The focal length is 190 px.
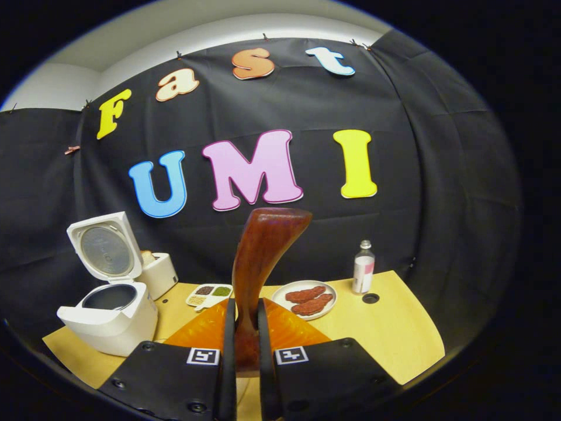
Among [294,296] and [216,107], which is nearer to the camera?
[294,296]

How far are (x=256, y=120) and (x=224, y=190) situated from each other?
346 millimetres

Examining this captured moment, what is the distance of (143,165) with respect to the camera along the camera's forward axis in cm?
67.5

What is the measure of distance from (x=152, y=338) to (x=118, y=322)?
0.520ft

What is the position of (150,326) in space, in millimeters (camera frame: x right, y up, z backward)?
(-330, -363, -320)

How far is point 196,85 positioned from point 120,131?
1.561 feet

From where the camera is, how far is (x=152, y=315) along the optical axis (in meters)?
0.36

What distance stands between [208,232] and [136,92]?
98.6 cm

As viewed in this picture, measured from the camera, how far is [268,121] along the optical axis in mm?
659

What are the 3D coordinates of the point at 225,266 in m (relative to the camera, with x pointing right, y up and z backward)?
(-0.234, -0.279, -0.762)

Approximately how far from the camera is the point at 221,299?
1.796ft

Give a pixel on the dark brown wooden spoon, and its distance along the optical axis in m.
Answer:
(261, 257), 0.096 m

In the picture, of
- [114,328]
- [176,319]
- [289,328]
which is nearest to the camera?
[289,328]

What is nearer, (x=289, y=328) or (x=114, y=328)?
(x=289, y=328)

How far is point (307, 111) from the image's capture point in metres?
0.65

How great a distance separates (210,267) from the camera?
30.08 inches

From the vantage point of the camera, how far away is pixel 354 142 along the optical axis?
670 millimetres

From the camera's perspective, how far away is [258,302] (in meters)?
0.12
